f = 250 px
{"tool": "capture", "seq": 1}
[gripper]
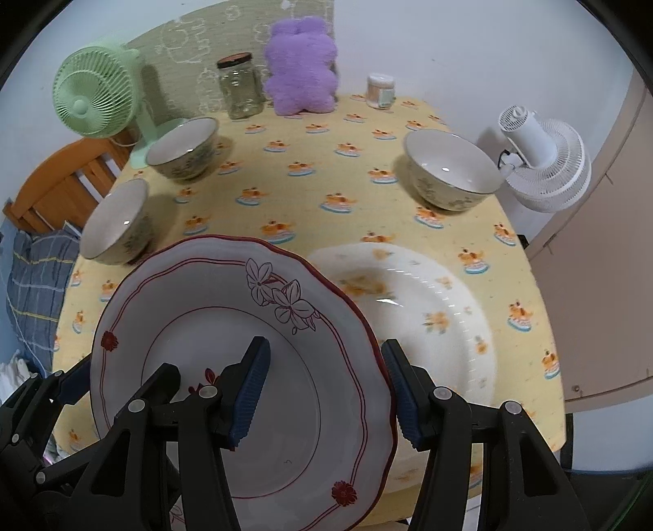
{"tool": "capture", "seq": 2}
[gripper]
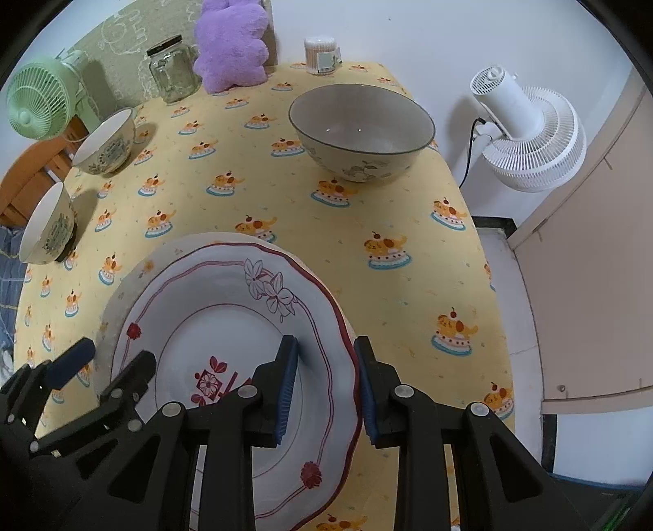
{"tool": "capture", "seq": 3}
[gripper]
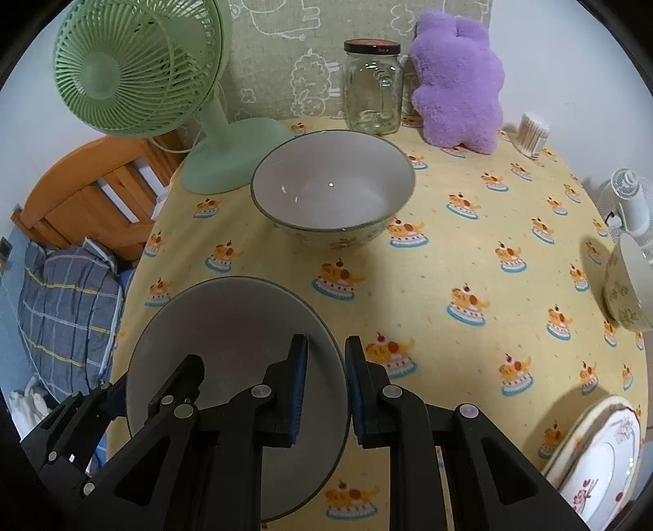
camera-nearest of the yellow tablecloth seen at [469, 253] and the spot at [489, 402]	the spot at [489, 402]
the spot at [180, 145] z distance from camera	377 millimeters
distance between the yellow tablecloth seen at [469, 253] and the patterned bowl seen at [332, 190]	143 millimeters
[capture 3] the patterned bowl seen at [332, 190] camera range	221 millimeters
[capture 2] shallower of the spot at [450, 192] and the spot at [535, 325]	the spot at [450, 192]
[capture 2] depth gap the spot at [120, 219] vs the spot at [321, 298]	108 millimeters
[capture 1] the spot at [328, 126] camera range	385 millimeters
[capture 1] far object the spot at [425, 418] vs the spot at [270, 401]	the spot at [270, 401]
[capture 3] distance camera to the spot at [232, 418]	62 millimeters
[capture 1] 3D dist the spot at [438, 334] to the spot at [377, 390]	129 millimeters
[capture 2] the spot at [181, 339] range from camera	147 millimeters
